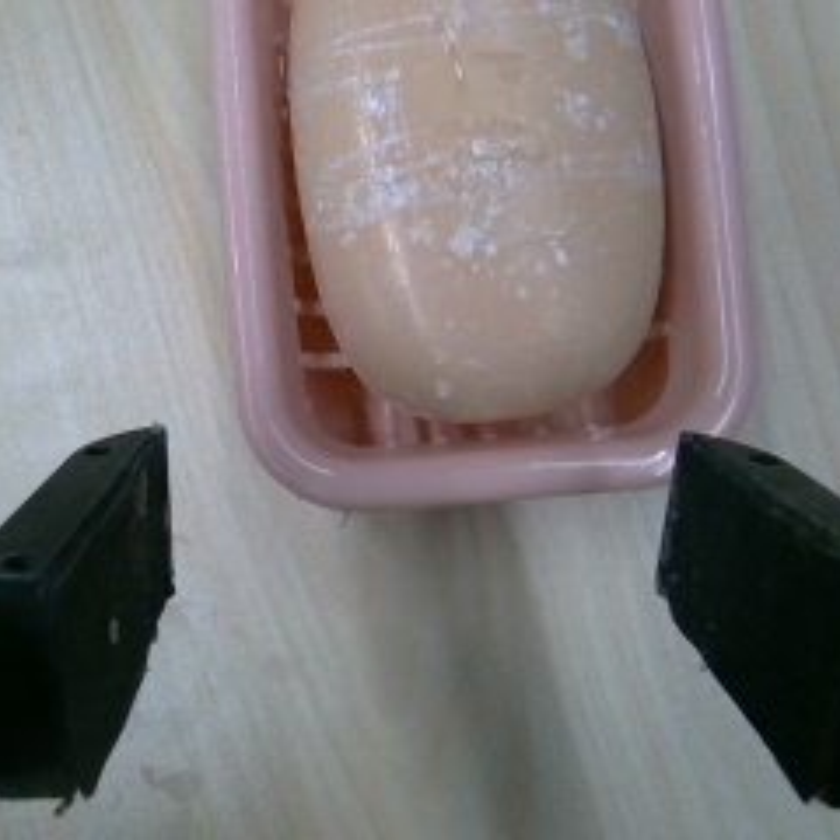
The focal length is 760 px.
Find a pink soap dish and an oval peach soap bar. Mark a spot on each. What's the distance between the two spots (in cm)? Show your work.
Pink soap dish: at (362, 456), depth ≈ 12.4 cm
Oval peach soap bar: at (474, 117), depth ≈ 11.3 cm
Offset across the image ≈ 5.4 cm
Depth offset = 12.4 - 11.3 = 1.1 cm
Distance = √(offset across the image² + depth offset²) = √(5.4² + 1.1²) = 5.5 cm
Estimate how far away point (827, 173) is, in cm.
15.5
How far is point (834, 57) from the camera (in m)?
0.155
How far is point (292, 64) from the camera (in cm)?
12.4
